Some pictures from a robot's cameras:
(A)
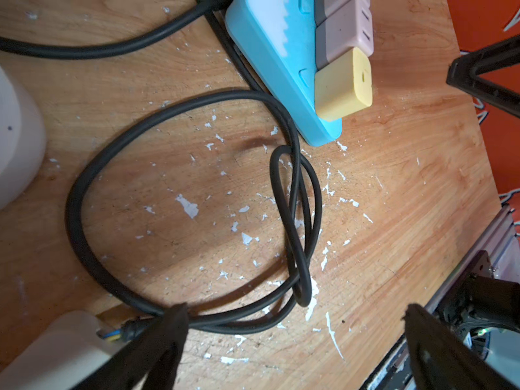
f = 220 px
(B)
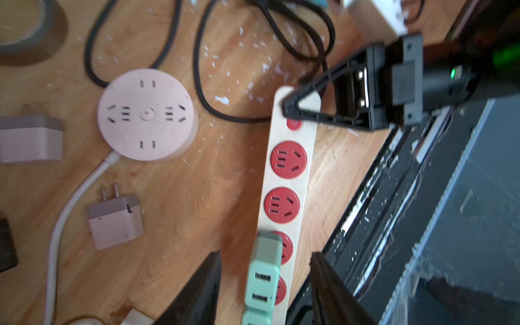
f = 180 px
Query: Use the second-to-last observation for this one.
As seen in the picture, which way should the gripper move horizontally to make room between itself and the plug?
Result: left
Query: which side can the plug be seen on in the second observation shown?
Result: left
